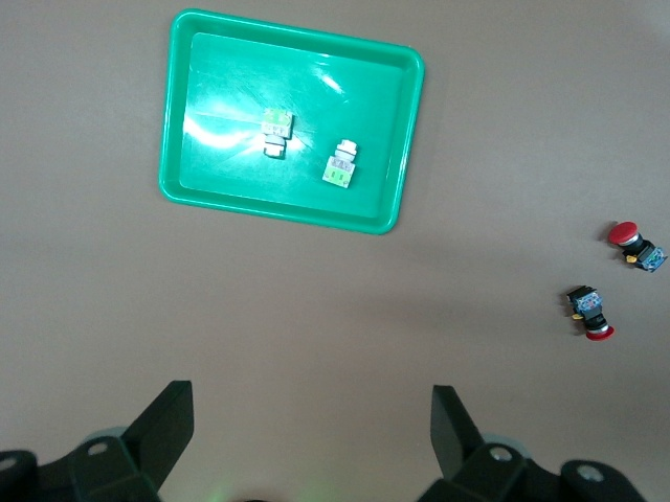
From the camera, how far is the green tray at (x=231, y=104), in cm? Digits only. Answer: 56.3
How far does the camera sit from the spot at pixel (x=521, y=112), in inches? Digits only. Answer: 22.6
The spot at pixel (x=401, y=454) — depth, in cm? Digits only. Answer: 67.5
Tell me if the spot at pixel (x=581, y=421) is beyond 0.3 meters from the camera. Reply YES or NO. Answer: YES
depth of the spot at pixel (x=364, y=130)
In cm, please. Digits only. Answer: 57.3
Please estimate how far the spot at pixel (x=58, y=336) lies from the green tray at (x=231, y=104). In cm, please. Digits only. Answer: 44.4
